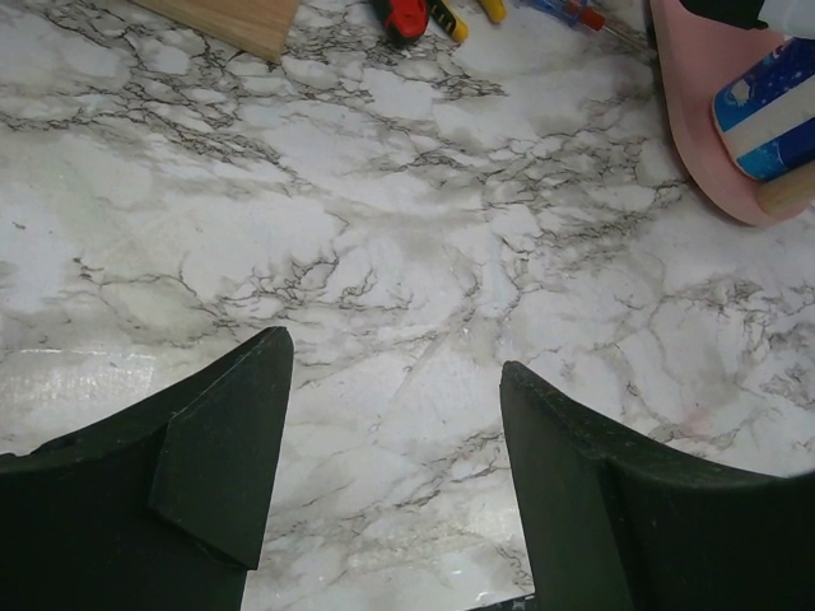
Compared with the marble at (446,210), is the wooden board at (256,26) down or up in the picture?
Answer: Up
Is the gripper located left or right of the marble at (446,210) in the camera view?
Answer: Left
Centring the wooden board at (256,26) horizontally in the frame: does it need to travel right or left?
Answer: Right
